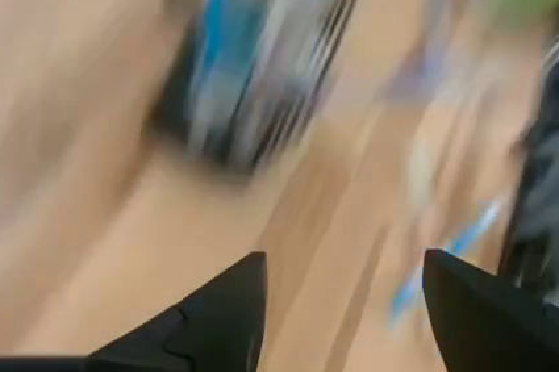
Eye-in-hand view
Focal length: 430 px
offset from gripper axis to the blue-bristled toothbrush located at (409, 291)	74 millimeters right, 152 millimeters down
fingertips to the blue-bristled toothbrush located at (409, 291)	279 millimeters
